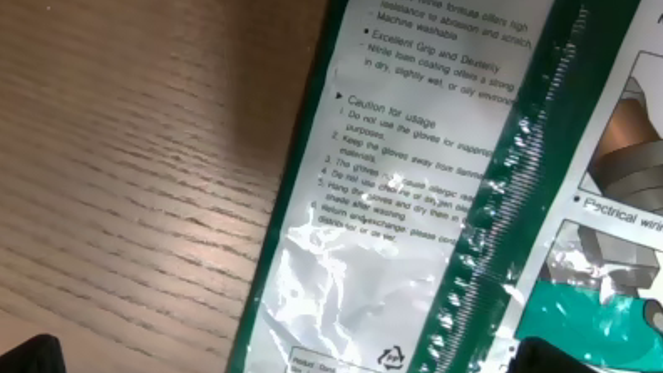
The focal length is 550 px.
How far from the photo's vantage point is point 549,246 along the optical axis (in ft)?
0.520

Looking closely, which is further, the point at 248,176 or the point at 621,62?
the point at 248,176

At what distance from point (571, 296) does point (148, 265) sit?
129 mm

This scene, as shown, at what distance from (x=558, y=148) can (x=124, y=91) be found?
0.126m

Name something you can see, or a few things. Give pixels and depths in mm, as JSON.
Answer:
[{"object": "glove pack", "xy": [477, 208], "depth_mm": 158}]

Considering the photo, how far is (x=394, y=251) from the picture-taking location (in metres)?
0.163

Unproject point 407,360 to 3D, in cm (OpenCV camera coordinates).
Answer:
(2.3, 5.3, 17.0)

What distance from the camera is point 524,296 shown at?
16.2 cm

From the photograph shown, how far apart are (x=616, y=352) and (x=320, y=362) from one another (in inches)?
3.38

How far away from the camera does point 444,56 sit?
0.152 metres

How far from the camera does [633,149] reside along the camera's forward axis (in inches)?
5.93

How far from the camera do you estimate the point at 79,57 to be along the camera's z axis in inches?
6.21

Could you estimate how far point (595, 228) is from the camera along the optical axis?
0.156 m

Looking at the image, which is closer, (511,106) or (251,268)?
(511,106)

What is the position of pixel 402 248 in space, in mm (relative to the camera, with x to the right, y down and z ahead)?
(20, 18, 162)

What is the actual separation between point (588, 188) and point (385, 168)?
0.179 ft

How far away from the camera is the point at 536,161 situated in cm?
15.4
